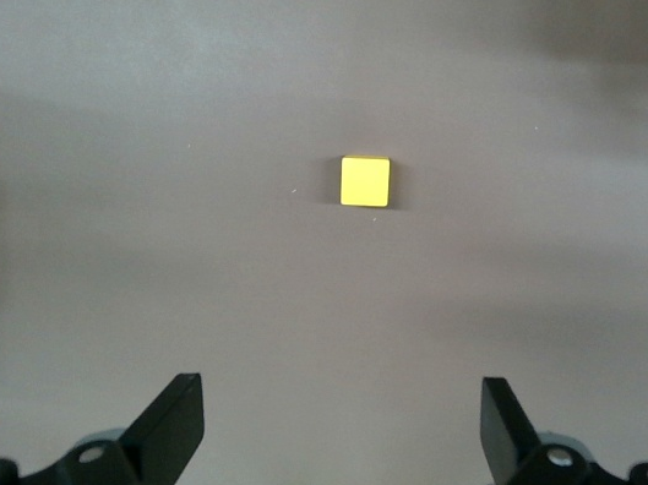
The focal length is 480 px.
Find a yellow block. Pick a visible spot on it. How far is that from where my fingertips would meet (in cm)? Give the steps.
Where the fingertips would meet: pixel (346, 388), depth ≈ 16.4 cm
Yellow block: pixel (365, 172), depth ≈ 50.2 cm
Ahead = object depth - fingertip depth = 50.2 - 16.4 = 33.8 cm
Right of the fingertips ≈ -0.2 cm
Down from the fingertips ≈ -10.6 cm
Total distance = sqrt(ahead^2 + right^2 + down^2) = sqrt(33.8^2 + (-0.2)^2 + (-10.6)^2) = 35.4 cm
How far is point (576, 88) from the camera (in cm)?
52.7
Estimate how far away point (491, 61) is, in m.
0.52
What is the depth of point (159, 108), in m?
0.54
